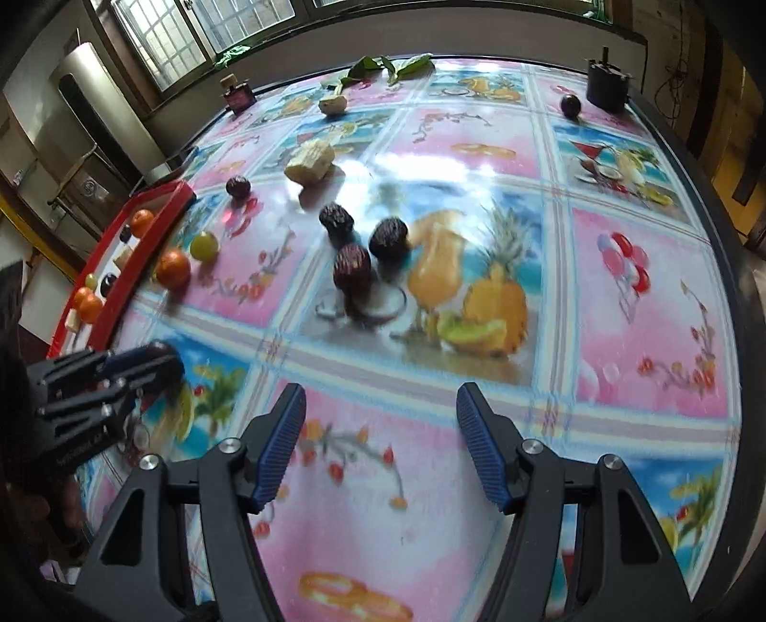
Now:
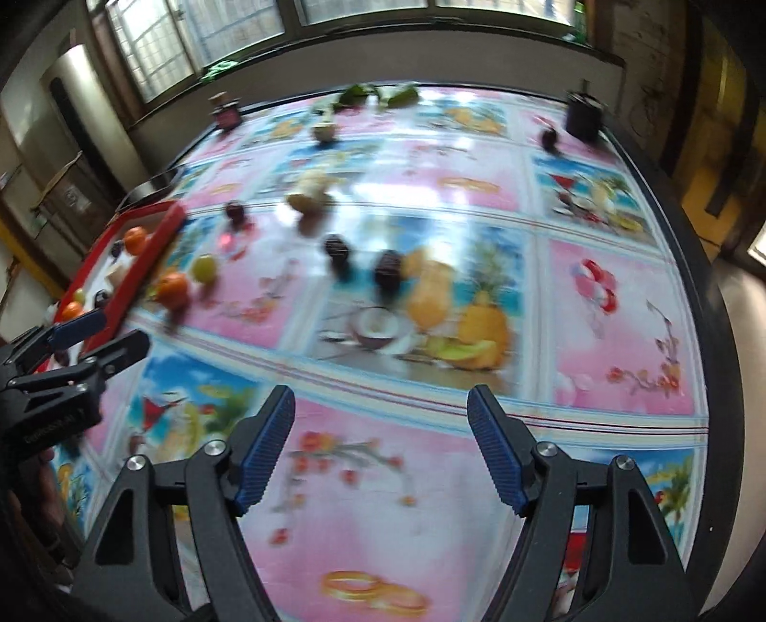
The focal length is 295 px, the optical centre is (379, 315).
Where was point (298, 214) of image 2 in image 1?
[298, 186]
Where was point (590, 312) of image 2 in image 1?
[620, 291]
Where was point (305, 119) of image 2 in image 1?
[316, 94]
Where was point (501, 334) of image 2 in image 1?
[517, 313]
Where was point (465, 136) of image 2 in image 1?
[480, 103]
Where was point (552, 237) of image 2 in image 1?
[575, 206]
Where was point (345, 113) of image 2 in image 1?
[357, 86]
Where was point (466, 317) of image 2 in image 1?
[473, 293]
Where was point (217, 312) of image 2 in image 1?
[213, 290]
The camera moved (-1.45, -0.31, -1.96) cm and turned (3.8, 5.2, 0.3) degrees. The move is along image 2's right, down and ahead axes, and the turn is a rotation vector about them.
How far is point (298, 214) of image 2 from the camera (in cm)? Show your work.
Match in image 1: (298, 186)
Lens distortion: too large to triangulate
Depth by eye: about 24.4 cm
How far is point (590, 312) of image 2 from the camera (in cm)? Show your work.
Match in image 1: (620, 291)
Lens distortion: too large to triangulate
Depth by eye: about 15.4 cm
